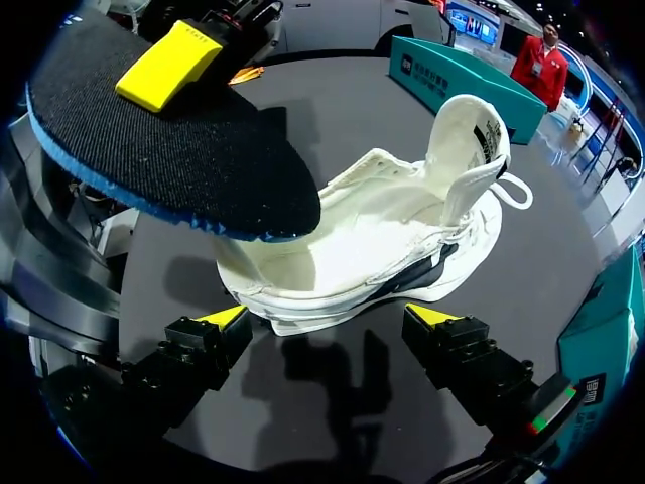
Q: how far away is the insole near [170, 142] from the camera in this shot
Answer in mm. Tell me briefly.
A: I'd say 43 mm.
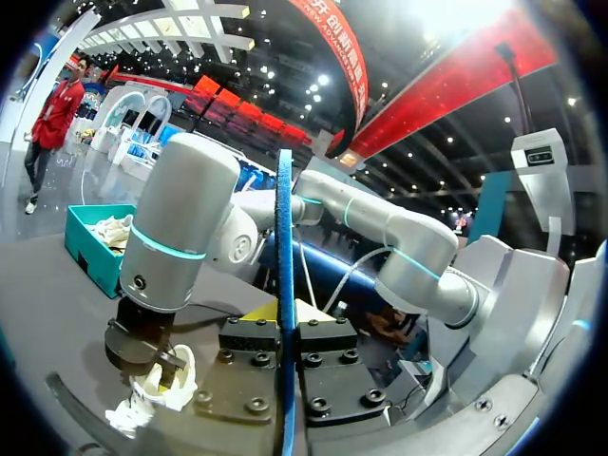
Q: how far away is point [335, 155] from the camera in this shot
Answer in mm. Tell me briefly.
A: I'd say 6477 mm.
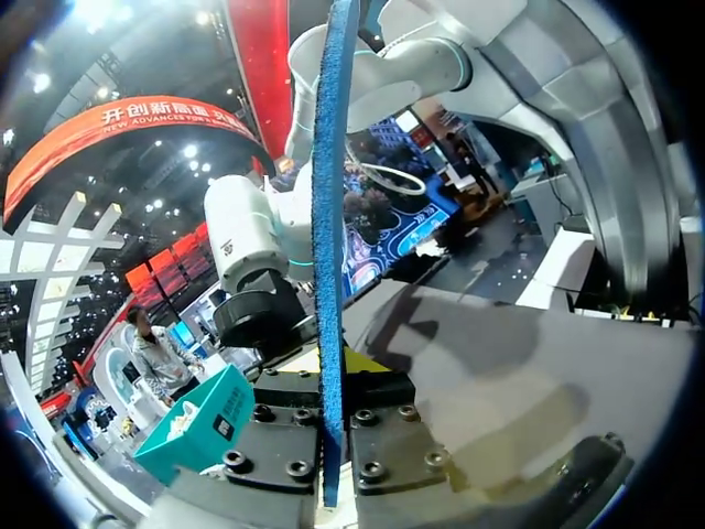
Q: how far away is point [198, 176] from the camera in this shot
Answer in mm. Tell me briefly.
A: I'd say 5056 mm.
